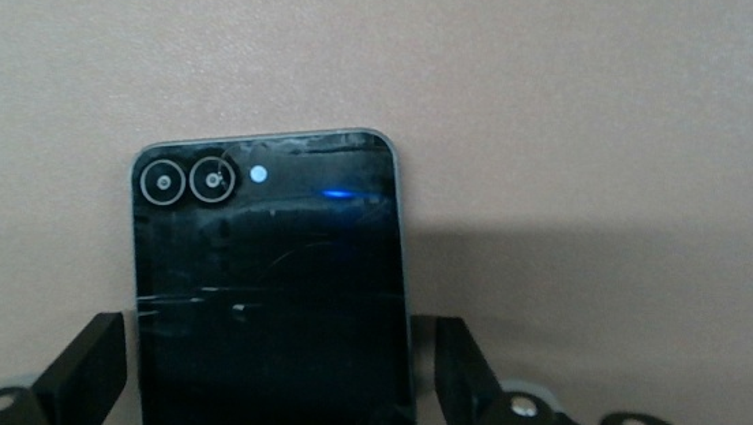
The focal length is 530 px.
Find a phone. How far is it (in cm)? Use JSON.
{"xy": [276, 327], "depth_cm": 13.6}
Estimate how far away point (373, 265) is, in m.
0.136
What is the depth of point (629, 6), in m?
0.149
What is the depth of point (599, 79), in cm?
14.8
